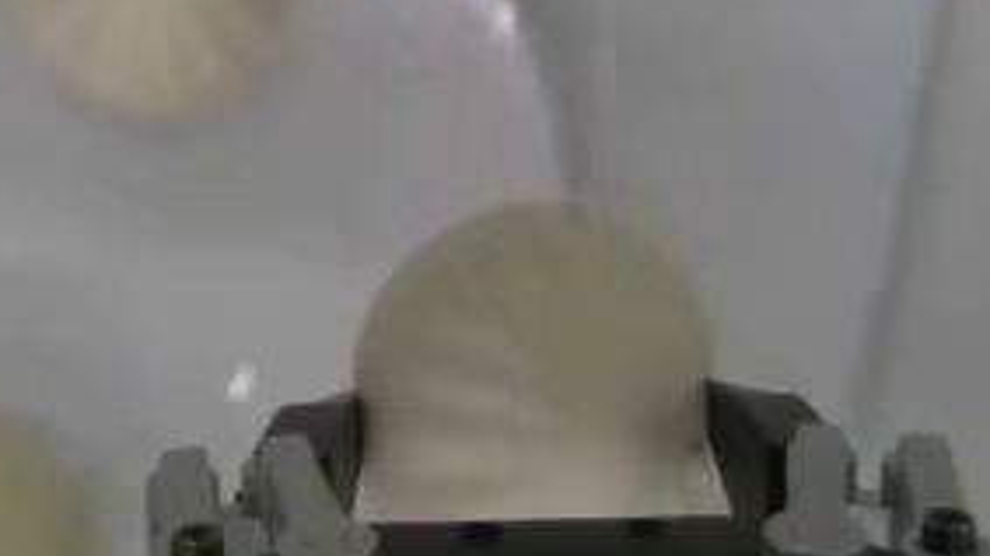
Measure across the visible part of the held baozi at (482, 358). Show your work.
Real size ≈ 7.5 cm
Edges: (355, 358), (708, 358)
Size in pixels = 708 − 355 = 353 px
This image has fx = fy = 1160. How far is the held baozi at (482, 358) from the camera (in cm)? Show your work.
Distance = focal length × real size ÷ size in pixels = 1160 × 7.5 ÷ 353 = 24.6 cm
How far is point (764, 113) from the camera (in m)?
0.422
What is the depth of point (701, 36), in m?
0.410
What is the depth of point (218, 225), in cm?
34.3
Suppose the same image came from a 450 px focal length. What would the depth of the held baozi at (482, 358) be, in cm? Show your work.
Distance = focal length × real size ÷ size in pixels = 450 × 7.5 ÷ 353 = 9.6 cm
